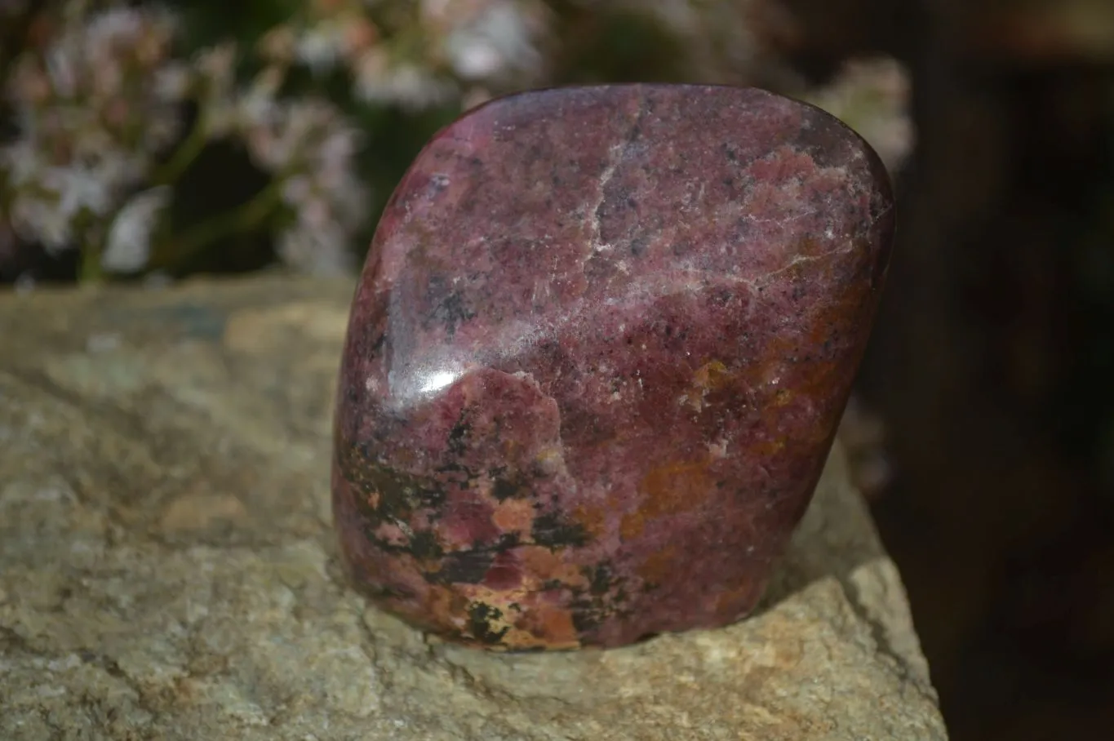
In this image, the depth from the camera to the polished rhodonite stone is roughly 245 millimeters.
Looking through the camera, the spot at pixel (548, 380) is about 245 millimeters away.
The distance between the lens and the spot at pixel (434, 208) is 257 millimeters.
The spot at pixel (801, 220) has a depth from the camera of 247 millimeters.
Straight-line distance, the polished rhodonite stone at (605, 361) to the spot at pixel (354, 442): 39 millimeters.
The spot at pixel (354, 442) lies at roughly 256 millimeters from the camera.
